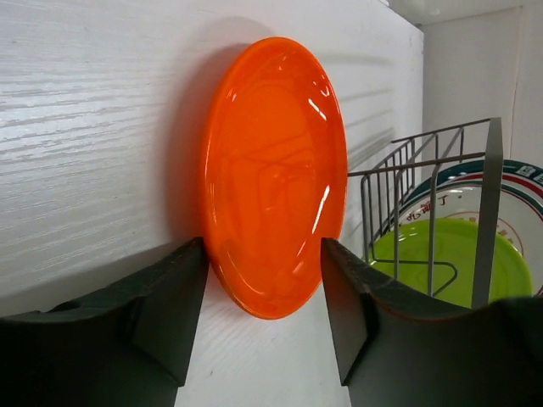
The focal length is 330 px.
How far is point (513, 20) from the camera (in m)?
0.530
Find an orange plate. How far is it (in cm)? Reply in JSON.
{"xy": [277, 170], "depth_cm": 18.3}
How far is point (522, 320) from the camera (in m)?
0.033
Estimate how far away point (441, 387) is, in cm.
4.9
